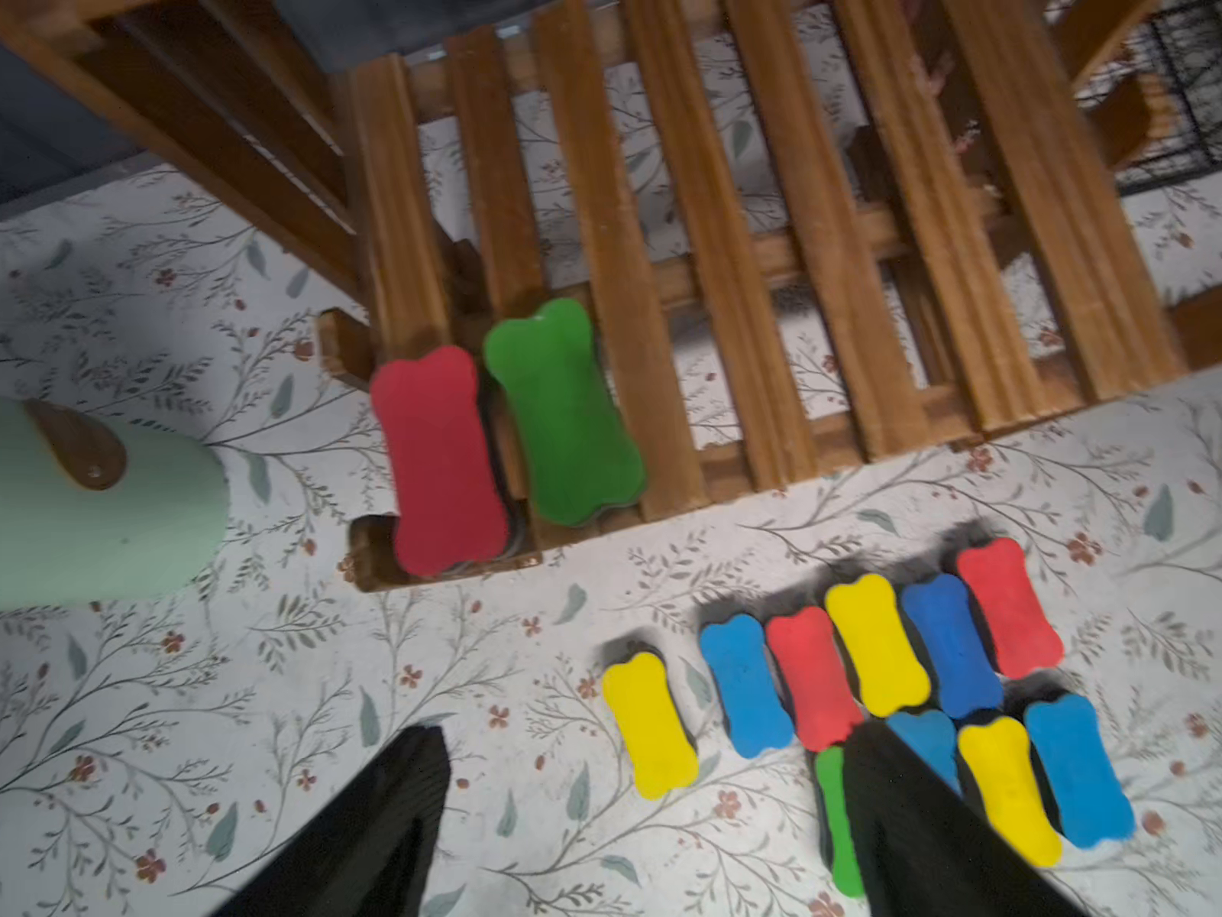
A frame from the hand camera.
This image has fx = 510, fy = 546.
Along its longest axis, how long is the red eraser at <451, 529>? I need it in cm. 6.6 cm
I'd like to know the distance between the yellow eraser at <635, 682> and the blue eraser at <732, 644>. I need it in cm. 6.0 cm
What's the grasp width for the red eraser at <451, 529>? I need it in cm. 3.3 cm
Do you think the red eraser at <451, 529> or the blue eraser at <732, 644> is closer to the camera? The red eraser
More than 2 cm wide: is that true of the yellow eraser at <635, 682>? Yes
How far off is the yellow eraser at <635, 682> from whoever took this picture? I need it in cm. 29.8 cm
